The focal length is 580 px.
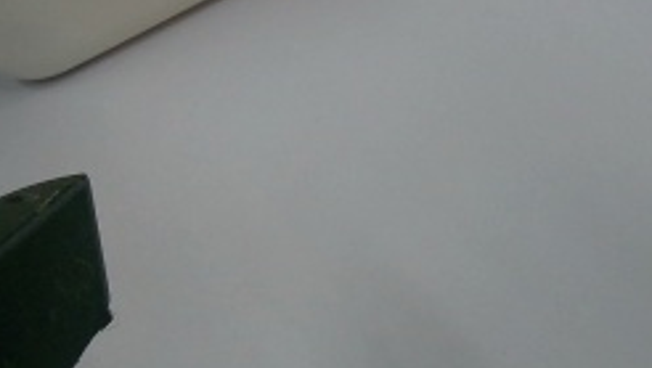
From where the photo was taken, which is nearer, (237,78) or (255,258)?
(255,258)

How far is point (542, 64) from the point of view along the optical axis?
0.276m

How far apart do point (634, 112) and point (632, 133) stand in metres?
0.014

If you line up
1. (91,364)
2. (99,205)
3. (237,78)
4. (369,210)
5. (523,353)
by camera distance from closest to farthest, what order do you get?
1. (523,353)
2. (91,364)
3. (369,210)
4. (99,205)
5. (237,78)

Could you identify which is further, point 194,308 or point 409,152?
point 409,152

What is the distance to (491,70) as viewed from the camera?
0.279 meters

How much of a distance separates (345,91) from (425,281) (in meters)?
0.116

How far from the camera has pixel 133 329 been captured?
0.209 m

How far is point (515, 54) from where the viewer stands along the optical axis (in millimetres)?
285

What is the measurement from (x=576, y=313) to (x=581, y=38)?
159 millimetres

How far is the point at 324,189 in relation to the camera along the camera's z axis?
24.1 cm

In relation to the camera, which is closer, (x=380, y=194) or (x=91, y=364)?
(x=91, y=364)

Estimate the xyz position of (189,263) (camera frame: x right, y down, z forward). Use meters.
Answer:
(-0.053, 0.031, 0.226)

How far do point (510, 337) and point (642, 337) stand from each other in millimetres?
42

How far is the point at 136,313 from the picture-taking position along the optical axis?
21.3 cm

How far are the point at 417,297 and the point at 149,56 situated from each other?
214mm

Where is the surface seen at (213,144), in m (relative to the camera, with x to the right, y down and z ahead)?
(-0.052, -0.018, 0.271)

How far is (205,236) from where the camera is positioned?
23.4 cm

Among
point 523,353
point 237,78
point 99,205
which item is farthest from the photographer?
point 237,78

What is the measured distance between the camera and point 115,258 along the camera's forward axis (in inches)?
9.16

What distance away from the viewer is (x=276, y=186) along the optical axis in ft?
0.810

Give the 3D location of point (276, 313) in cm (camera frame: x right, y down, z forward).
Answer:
(-1.7, 4.6, 20.4)

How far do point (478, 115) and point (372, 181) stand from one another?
60 millimetres
